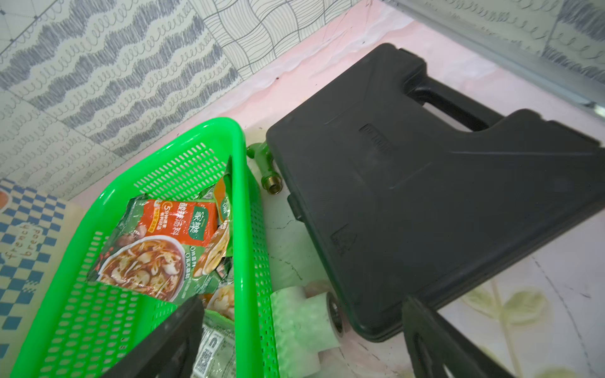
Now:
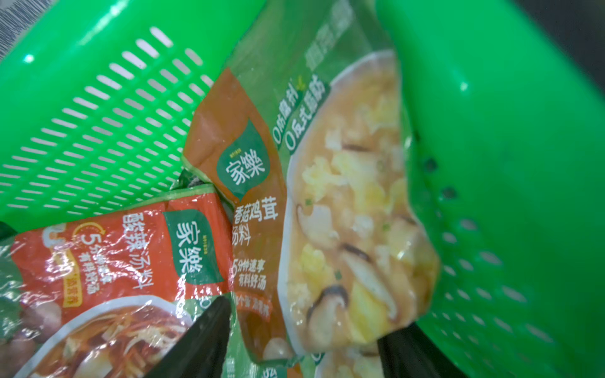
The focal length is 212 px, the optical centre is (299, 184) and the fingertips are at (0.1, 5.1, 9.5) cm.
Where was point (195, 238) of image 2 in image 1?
[200, 219]
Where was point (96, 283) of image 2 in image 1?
[160, 226]
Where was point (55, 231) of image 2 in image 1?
[158, 201]
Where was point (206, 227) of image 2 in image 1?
[206, 215]
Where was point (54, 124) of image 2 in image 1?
[166, 164]
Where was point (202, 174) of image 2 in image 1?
[213, 195]
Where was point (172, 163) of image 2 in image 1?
[197, 188]
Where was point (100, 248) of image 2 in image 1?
[168, 212]
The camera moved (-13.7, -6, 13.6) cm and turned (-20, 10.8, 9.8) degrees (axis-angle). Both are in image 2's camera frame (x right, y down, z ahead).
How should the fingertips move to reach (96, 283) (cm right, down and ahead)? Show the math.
Same point in image 1: (160, 226)
Lens distortion: small
Without the rotation = (160, 226) rotated by (20, -10.8, -9.8) degrees = (104, 182)
Parallax in y = 182 − 283 = -101 px
Pixels from centre = 182 − 184 = -2 px
Depth = (focal length × move down − pixels from centre × move ahead) / parallax = (212 × (-6) − (-2) × 13.6) / (-101) = (-1272 − (-27.2)) / (-101) = -1244.8 / (-101) = 12.3 cm
Right of the camera ≈ -11.8 cm
Down from the camera ≈ 5.3 cm
Offset = (right, down, depth) − fingertips = (-11.8, 5.3, 12.3) − (0.1, 5.1, 9.5) = (-11.9, 0.2, 2.8) cm
Would the fingertips close on that exact spot? no
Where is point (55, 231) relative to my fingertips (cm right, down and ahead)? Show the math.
Same point in image 1: (158, 201)
Lens distortion: small
Without the rotation = (158, 201) rotated by (20, -10.8, -9.8) degrees = (88, 155)
Parallax in y = 155 − 231 = -76 px
Pixels from centre = 155 − 184 = -29 px
Depth = (focal length × move down − pixels from centre × move ahead) / parallax = (212 × (-6) − (-29) × 13.6) / (-76) = (-1272 − (-394.4)) / (-76) = -877.6 / (-76) = 11.5 cm
Right of the camera ≈ -13.3 cm
Down from the camera ≈ 2.4 cm
Offset = (right, down, depth) − fingertips = (-13.3, 2.4, 11.5) − (0.1, 5.1, 9.5) = (-13.4, -2.7, 2.0) cm
Would the fingertips close on that exact spot? no
